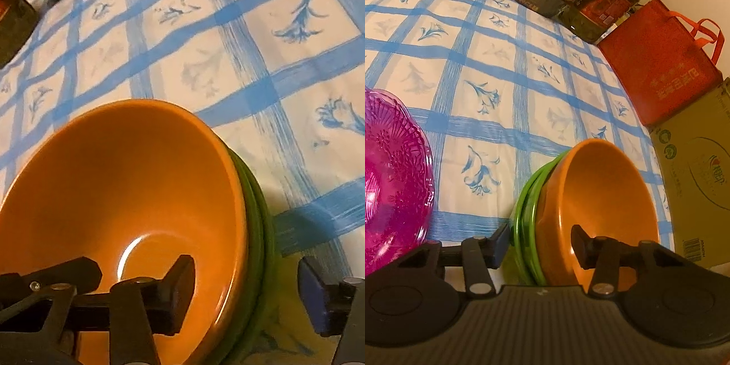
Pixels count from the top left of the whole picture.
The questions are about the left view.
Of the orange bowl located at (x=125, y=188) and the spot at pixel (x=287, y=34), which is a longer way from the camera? The spot at pixel (x=287, y=34).
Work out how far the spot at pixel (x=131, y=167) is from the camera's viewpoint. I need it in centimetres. It's roughly 19.2 centimetres from the lens.
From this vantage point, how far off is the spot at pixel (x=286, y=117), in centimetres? Roughly 26.9 centimetres.
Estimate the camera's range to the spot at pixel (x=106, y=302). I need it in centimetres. It's roughly 9.3 centimetres from the lens.
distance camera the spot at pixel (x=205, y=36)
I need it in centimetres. Roughly 35.7 centimetres.
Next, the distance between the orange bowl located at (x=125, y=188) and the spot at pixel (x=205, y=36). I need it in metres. That's roughly 0.225 metres.
